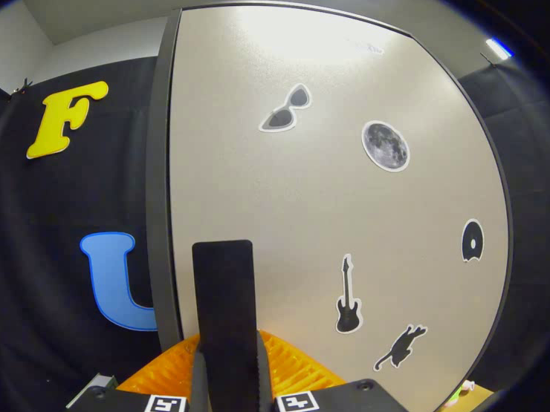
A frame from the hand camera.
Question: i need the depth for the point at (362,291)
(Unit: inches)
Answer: ~6.1 inches

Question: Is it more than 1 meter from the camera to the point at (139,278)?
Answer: No

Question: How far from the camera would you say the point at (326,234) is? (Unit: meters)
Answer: ~0.158 meters

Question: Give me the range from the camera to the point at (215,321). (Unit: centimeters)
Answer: ~11.1 centimeters

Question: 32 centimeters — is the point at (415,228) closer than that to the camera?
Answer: Yes

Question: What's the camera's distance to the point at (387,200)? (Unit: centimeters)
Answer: ~17.0 centimeters

